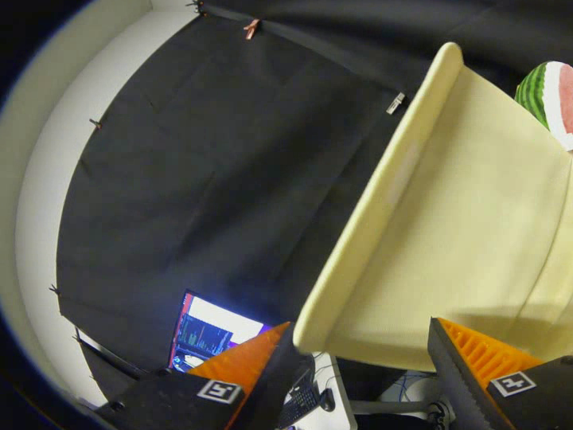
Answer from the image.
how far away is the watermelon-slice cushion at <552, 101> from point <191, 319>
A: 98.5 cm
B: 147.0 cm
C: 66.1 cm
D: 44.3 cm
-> A: 98.5 cm
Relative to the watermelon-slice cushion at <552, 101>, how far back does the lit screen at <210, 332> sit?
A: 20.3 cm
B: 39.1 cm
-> B: 39.1 cm
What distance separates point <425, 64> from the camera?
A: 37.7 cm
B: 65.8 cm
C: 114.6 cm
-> B: 65.8 cm
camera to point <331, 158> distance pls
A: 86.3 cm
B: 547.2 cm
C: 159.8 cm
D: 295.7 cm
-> A: 86.3 cm
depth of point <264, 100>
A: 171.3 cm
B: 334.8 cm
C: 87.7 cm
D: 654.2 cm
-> C: 87.7 cm
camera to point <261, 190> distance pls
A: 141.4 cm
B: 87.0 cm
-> B: 87.0 cm
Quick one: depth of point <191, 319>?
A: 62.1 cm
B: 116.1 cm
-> A: 62.1 cm
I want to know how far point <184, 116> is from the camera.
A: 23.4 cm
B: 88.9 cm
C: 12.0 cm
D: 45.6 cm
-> B: 88.9 cm
